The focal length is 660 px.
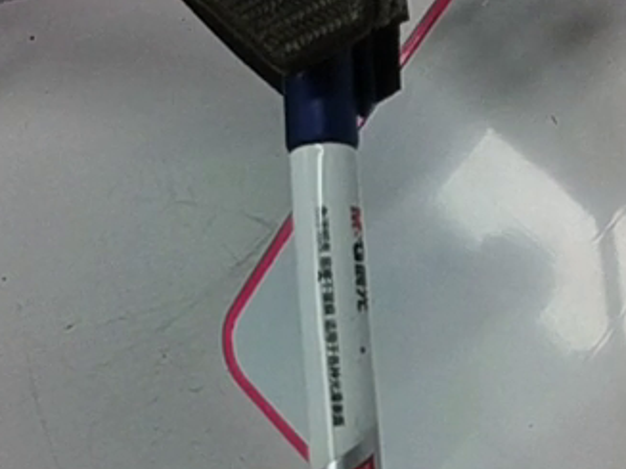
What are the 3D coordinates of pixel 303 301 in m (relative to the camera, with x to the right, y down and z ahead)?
(-0.001, 0.010, 0.093)

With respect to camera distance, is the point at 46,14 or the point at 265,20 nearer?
the point at 265,20

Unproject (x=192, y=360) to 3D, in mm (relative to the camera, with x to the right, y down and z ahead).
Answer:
(-63, 65, 335)

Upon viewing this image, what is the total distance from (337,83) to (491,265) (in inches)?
6.29

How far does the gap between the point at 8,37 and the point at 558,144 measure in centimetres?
47.4

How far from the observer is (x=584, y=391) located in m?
0.216

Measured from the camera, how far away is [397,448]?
10.10 inches

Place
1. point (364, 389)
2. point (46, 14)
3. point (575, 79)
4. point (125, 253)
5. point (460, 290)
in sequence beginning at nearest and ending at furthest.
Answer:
point (364, 389), point (575, 79), point (460, 290), point (125, 253), point (46, 14)

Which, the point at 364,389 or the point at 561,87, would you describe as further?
the point at 561,87

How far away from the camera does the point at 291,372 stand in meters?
0.284

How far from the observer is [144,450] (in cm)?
30.0

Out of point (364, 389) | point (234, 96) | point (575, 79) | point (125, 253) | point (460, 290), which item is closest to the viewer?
point (364, 389)

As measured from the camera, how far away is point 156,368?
0.330 m

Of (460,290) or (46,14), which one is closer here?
(460,290)

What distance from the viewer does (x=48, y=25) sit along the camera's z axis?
1.732 ft

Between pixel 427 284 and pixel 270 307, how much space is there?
0.248 ft

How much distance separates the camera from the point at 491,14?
0.783ft

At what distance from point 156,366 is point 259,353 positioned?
2.71 inches

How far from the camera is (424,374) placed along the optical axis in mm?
251

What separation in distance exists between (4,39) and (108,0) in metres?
0.100

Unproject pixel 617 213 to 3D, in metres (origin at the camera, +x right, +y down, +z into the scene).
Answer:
(0.105, -0.009, 0.212)

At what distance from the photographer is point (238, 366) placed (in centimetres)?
30.1
